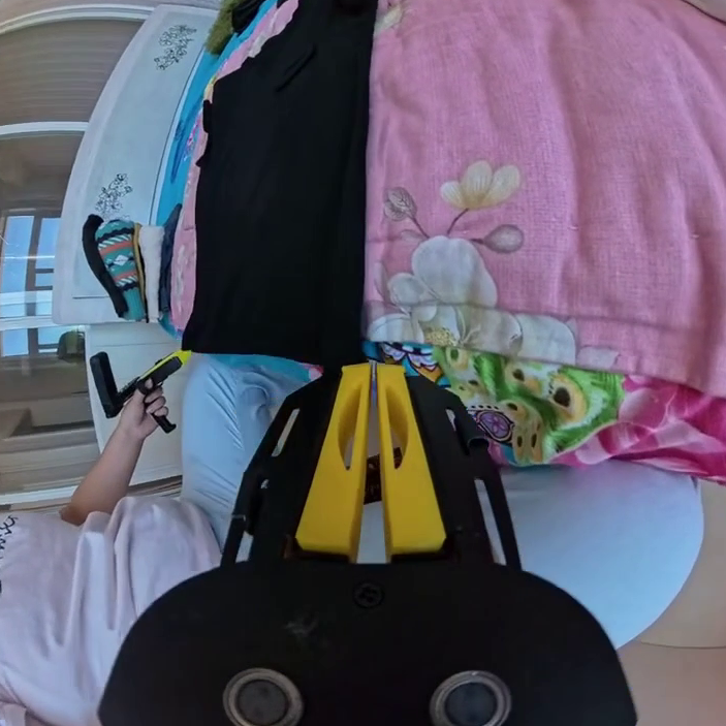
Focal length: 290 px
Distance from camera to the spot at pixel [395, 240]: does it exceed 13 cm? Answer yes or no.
yes
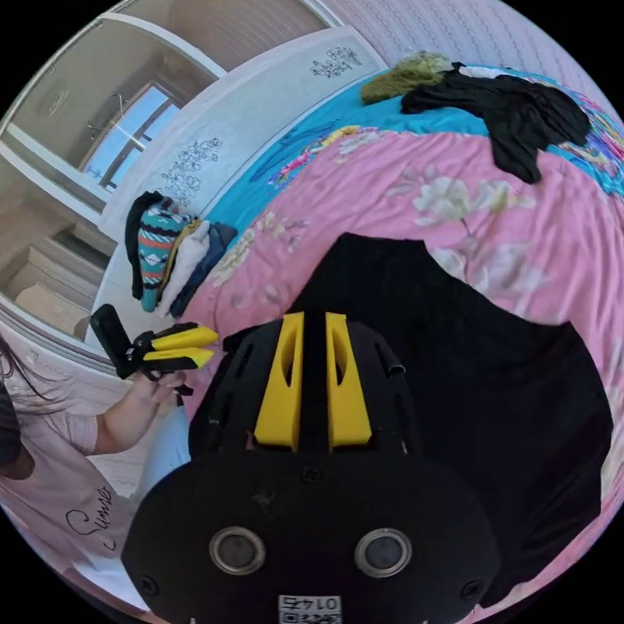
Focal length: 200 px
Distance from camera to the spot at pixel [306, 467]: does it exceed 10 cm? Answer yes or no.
no
